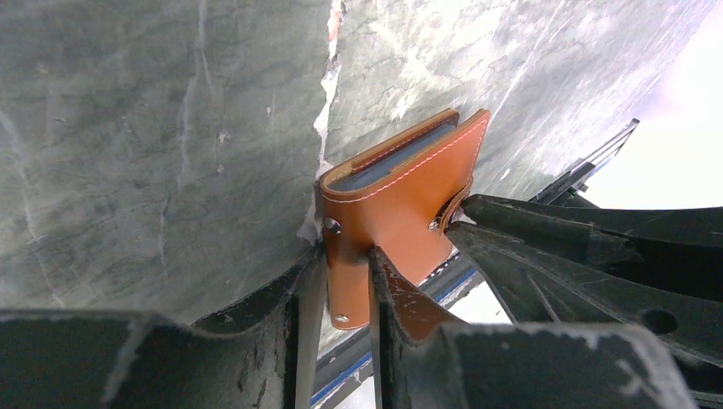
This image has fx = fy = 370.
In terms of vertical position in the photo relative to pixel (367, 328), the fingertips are further up.
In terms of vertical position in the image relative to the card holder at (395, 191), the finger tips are further down.
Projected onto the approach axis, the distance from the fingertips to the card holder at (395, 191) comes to 0.7 cm.
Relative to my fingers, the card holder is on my right.
